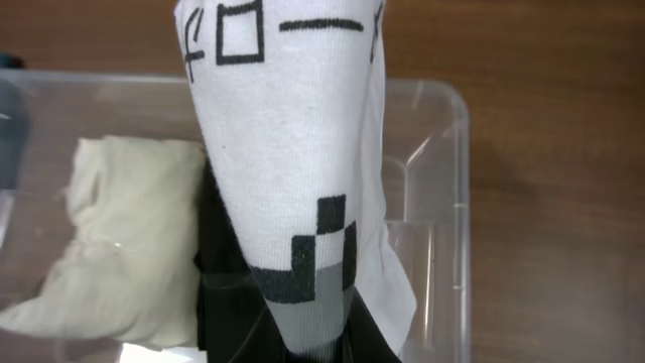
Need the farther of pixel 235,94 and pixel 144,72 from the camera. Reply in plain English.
Comparing pixel 144,72 and pixel 235,94, the more distant object is pixel 144,72.
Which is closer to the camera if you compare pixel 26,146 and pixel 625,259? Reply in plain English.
Weighing pixel 26,146 against pixel 625,259 for camera distance, the nearer is pixel 625,259.
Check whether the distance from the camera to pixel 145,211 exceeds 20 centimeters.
Yes.
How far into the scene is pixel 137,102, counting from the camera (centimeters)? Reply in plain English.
The photo places pixel 137,102 at a depth of 28.1 centimeters.
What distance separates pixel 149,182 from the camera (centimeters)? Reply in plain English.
As far as I can tell, pixel 149,182 is 29.1 centimeters from the camera.
